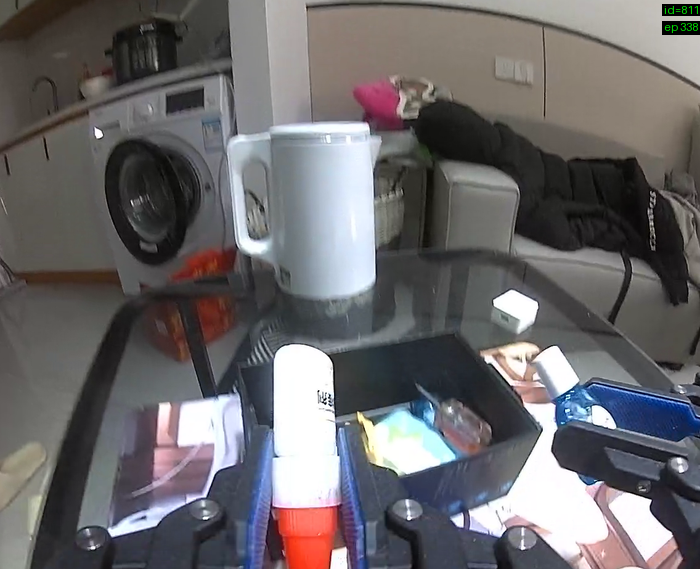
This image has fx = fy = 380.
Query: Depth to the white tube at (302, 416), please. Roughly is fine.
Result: Approximately 11 cm.
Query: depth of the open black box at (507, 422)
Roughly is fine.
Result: Approximately 22 cm.
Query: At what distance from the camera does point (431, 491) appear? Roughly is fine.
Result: Approximately 18 cm.
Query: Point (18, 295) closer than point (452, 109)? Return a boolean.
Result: False
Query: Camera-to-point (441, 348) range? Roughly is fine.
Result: Approximately 28 cm.
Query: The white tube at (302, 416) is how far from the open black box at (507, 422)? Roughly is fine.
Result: Approximately 18 cm.
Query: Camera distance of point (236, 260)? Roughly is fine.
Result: Approximately 106 cm.
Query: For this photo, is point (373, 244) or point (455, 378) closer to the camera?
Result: Point (455, 378).
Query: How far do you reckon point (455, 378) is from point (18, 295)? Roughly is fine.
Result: Approximately 226 cm.
